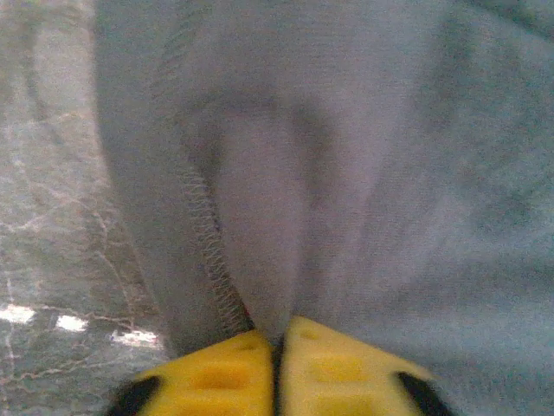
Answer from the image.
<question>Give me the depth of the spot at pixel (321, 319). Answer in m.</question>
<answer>0.094 meters</answer>
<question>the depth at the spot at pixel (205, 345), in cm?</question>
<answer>8.5 centimeters</answer>
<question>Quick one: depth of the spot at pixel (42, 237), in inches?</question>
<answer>2.9 inches</answer>
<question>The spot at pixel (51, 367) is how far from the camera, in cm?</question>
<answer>8.4 centimeters</answer>
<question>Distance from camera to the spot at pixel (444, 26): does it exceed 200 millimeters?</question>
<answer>no</answer>
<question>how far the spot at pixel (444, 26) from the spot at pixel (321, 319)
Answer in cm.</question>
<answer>9.0 centimeters</answer>
